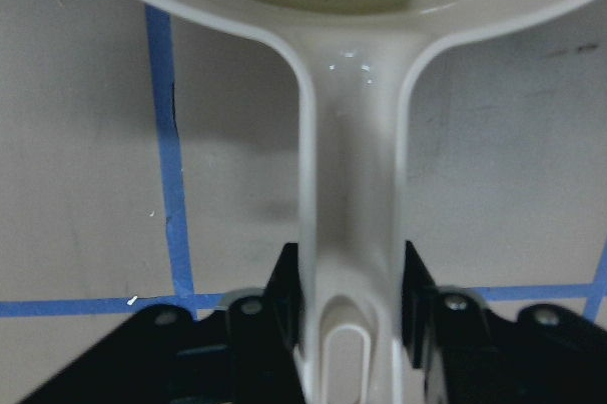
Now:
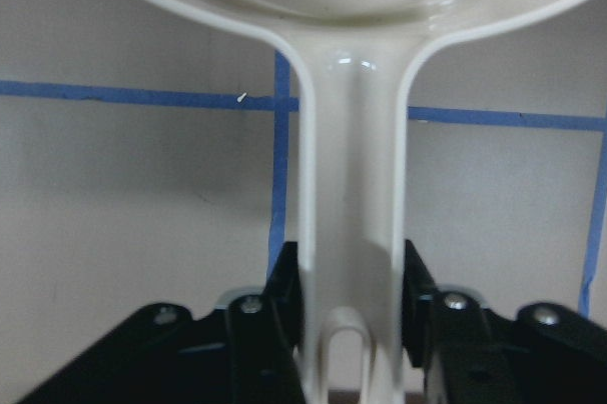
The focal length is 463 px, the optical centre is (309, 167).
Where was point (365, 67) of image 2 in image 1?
moved
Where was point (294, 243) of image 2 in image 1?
on the gripper
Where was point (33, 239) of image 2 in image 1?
out of view
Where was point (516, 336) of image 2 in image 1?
on the gripper
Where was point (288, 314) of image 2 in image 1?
on the gripper
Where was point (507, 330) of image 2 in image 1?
on the gripper
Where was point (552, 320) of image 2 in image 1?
on the gripper
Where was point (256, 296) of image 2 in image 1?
on the gripper
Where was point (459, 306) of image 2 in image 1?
on the gripper
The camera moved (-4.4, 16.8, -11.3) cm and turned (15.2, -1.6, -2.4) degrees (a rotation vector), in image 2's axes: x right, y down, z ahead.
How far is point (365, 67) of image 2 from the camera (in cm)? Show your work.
Match in image 1: it moved, so can't triangulate
Estimated depth ≈ 14.1 cm
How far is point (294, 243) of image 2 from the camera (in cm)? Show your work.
Match in image 1: it moves with the camera, so can't triangulate
Estimated depth ≈ 14.8 cm
